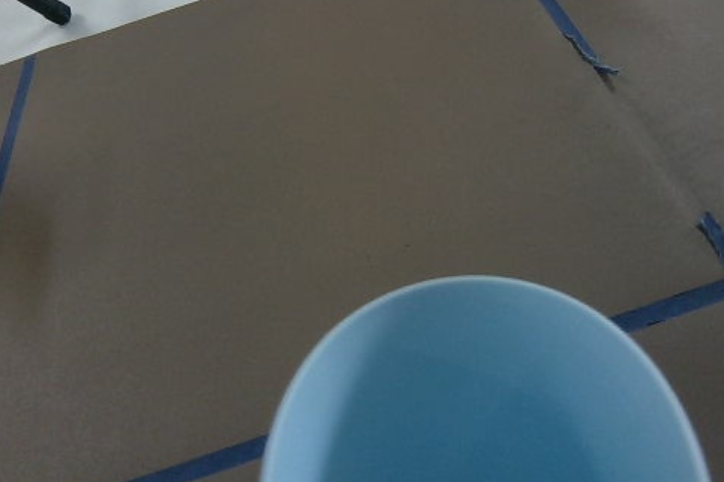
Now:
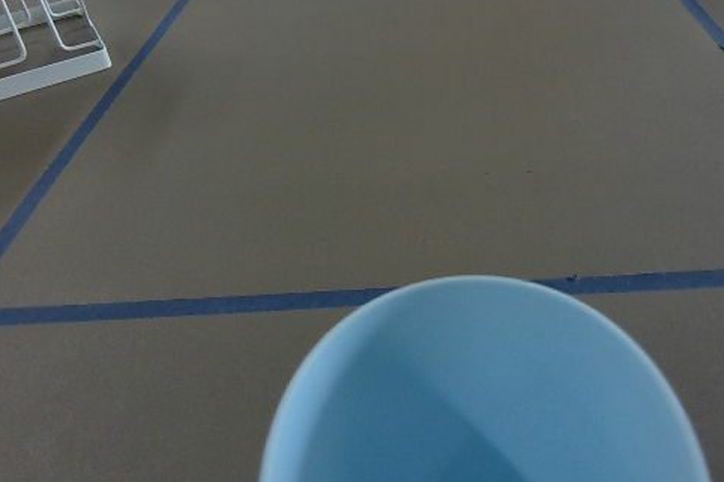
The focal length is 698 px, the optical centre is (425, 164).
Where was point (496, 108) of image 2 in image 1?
[366, 168]
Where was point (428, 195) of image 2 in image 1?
[320, 298]
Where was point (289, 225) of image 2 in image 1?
[196, 369]
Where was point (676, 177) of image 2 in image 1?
[541, 220]
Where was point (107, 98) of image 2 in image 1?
out of view
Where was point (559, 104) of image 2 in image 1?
[424, 148]
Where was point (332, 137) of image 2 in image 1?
[215, 243]
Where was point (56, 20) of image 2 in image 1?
out of view
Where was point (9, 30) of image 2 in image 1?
out of view
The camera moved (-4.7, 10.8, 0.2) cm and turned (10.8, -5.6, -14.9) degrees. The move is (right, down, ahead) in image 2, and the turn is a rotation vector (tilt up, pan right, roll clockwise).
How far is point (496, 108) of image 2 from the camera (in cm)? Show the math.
In image 1: (366, 168)
Lens distortion: small
Without the rotation = (366, 168) rotated by (-10.8, 5.6, 14.9) degrees = (417, 293)
Shift in y = 293 - 108 = 185 px
Pixels from centre = 293 - 164 = 129 px
Depth = (focal length * move down - pixels from centre * move ahead) / shift = (698 * 10.8 - 129 * 0.2) / 185 = (7538.4 - 25.8) / 185 = 7512.6 / 185 = 40.6 cm
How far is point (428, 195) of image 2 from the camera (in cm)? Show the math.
In image 1: (320, 298)
Lens distortion: small
Without the rotation = (320, 298) rotated by (-10.8, 5.6, 14.9) degrees = (335, 412)
Shift in y = 412 - 195 = 217 px
Pixels from centre = 412 - 164 = 248 px
Depth = (focal length * move down - pixels from centre * move ahead) / shift = (698 * 10.8 - 248 * 0.2) / 217 = (7538.4 - 49.6) / 217 = 7488.8 / 217 = 34.5 cm
